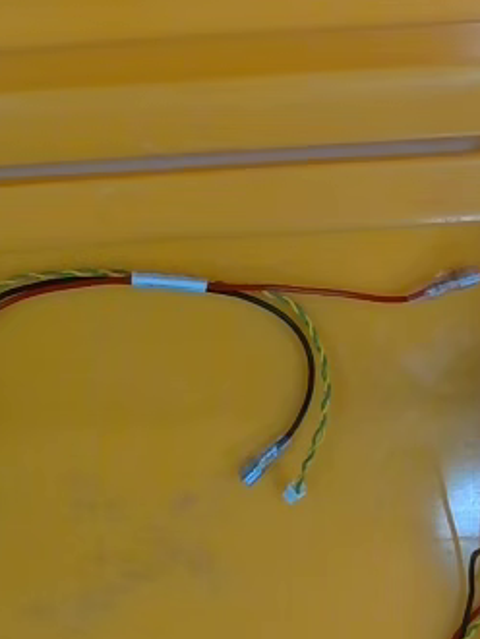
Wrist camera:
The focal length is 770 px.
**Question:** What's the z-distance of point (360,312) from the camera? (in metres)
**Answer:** 0.250 metres

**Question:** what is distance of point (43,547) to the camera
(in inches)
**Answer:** 10.6 inches

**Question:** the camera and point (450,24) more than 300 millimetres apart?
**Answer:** no

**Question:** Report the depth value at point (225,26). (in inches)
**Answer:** 8.3 inches

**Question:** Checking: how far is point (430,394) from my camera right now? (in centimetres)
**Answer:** 26.5 centimetres

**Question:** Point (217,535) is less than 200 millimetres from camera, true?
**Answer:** no

